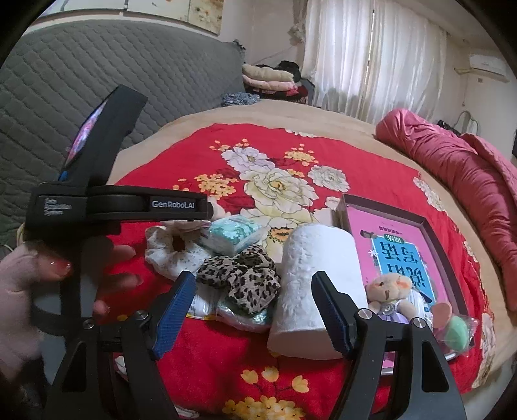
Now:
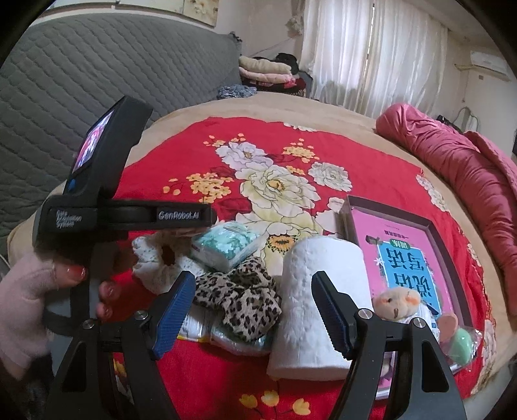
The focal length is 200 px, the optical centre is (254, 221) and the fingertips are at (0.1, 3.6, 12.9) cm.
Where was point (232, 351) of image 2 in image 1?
[235, 326]
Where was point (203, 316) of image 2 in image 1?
[209, 296]
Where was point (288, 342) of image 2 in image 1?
[285, 311]
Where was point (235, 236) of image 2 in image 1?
[239, 225]
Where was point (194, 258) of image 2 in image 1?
[203, 245]
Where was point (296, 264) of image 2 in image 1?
[294, 247]
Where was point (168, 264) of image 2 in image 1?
[179, 250]
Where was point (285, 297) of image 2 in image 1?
[284, 275]
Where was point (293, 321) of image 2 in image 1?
[290, 293]
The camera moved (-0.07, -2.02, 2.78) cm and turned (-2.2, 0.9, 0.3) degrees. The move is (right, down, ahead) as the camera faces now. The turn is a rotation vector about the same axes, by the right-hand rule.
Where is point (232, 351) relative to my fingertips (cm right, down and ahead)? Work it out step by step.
Match in image 1: (235, 326)
Lens distortion: too large to triangulate
Depth ≈ 14.7 cm
Right of the camera ≈ -2.0 cm
Down from the camera ≈ 11.4 cm
Offset = (right, down, depth) - fingertips = (-2.0, 11.4, 14.7) - (0.1, 3.6, 12.9) = (-2.1, 7.8, 1.8) cm
Between the fingers? no
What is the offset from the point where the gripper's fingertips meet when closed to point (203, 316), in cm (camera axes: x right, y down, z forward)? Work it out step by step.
Match in image 1: (209, 296)
Lens distortion: too large to triangulate
Depth ≈ 17.6 cm
Right of the camera ≈ -5.1 cm
Down from the camera ≈ 9.3 cm
Offset = (right, down, depth) - fingertips = (-5.1, 9.3, 17.6) - (0.1, 3.6, 12.9) = (-5.2, 5.7, 4.7) cm
Between the fingers? no
